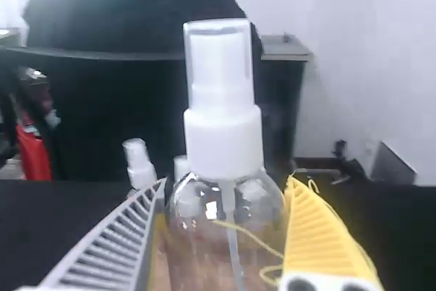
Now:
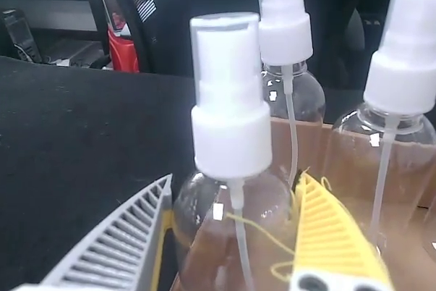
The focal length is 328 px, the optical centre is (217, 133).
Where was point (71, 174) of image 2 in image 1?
[10, 269]
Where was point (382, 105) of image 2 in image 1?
hidden
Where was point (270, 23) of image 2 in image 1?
[137, 174]
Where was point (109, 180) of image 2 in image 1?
[40, 270]
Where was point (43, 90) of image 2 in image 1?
out of view
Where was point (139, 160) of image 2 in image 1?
[61, 253]
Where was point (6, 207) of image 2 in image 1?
out of view
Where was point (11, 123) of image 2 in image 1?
out of view
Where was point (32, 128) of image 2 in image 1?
out of view
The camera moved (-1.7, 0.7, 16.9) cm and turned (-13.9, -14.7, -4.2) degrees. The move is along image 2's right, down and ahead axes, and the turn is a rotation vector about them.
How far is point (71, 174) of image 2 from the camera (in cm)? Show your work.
Same point in image 1: (10, 269)
Lens distortion: small
Without the rotation = (10, 269) rotated by (13.9, 14.7, 4.2) degrees = (116, 163)
Shift in x = 116 − 71 = 45 px
Pixels from centre = 116 − 217 = -101 px
Depth = (focal length × move right − pixels from centre × move ahead) / shift = (328 × (-1.7) − (-101) × 16.9) / 45 = (-557.6 − (-1706.9)) / 45 = 1149.3 / 45 = 25.5 cm
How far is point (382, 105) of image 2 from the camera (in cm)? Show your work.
Same point in image 1: hidden, so can't triangulate
Depth ≈ 11.0 cm
